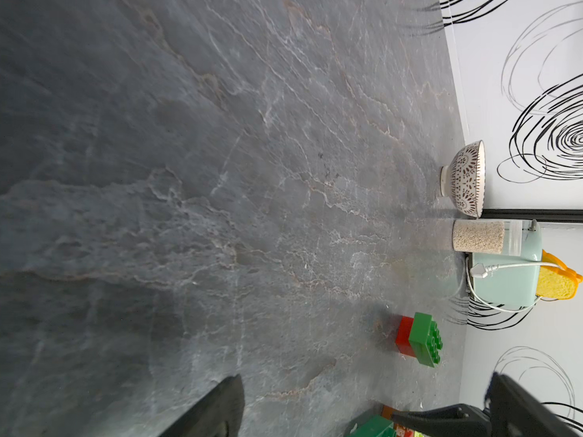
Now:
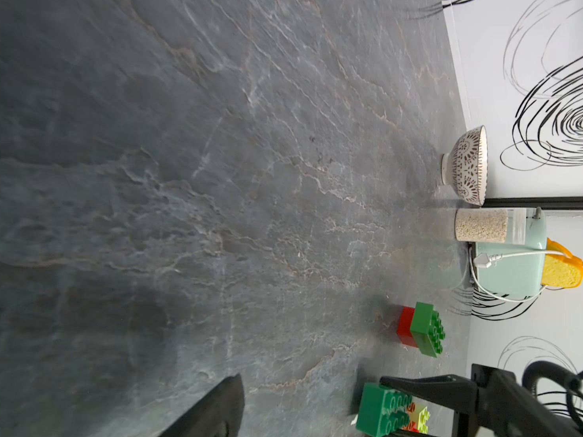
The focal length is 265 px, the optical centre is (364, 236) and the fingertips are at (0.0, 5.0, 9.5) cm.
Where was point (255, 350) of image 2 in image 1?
[263, 360]
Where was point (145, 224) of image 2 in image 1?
[168, 239]
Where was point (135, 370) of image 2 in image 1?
[153, 378]
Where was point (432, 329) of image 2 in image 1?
[430, 339]
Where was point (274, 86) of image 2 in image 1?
[287, 106]
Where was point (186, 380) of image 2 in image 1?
[199, 388]
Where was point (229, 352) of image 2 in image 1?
[239, 361]
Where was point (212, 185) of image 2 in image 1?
[228, 201]
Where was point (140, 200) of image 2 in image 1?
[164, 216]
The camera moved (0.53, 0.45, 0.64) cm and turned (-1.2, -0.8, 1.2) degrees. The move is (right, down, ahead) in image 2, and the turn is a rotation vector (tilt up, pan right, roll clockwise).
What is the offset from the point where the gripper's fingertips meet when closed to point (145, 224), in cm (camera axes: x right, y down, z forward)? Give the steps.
Match in image 1: (168, 239)
Lens distortion: small
Corrected for the turn = (168, 239) rotated by (1.2, 0.8, -1.2) degrees = (174, 237)
Parallax in x = 174 - 145 = 29 px
Pixels from centre = 174 - 364 = -190 px
Depth = (focal length * move right - pixels from centre * move ahead) / parallax = (265 * 0.53 - (-190) * 0.64) / 29 = (140.45 - (-121.6)) / 29 = 262.05 / 29 = 9.0 cm
Right of the camera = (x - centre x) * depth / focal length = (145 - 364) * 9.0 / 265 = -7.4 cm
Down from the camera = (y - centre y) * depth / focal length = (224 - 236) * 9.0 / 265 = -0.4 cm
From the fingertips = (right, down, depth) - fingertips = (-7.4, -0.4, 9.0) - (0.0, 5.0, 9.5) = (-7.4, -5.4, -0.5) cm
Between the fingers? no
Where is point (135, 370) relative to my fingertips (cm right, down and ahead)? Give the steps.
Match in image 1: (153, 378)
Lens distortion: small
Corrected for the turn = (153, 378) rotated by (1.2, 0.8, -1.2) degrees = (164, 374)
Parallax in x = 164 - 135 = 29 px
Pixels from centre = 164 - 364 = -200 px
Depth = (focal length * move right - pixels from centre * move ahead) / parallax = (265 * 0.53 - (-200) * 0.64) / 29 = (140.45 - (-128)) / 29 = 268.45 / 29 = 9.3 cm
Right of the camera ≈ -8.1 cm
Down from the camera ≈ 4.4 cm
From the fingertips = (right, down, depth) - fingertips = (-8.1, 4.4, 9.3) - (0.0, 5.0, 9.5) = (-8.1, -0.6, -0.2) cm
Between the fingers? no
